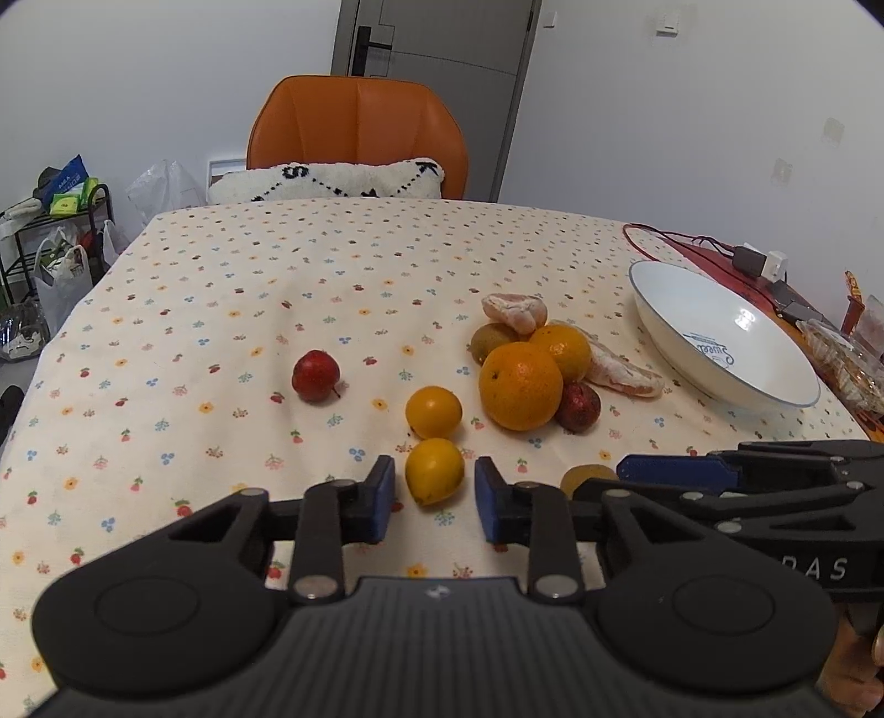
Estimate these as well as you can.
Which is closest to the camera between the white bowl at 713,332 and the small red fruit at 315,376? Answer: Closer: the small red fruit
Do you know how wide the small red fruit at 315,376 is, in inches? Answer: My estimate is 0.9 in.
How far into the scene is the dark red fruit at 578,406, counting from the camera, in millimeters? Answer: That's 201 mm.
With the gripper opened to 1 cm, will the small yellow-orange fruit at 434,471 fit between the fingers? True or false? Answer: false
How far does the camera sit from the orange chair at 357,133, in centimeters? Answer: I'd estimate 78.9 cm.
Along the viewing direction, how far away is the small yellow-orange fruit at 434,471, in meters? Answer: Depth: 0.155 m.
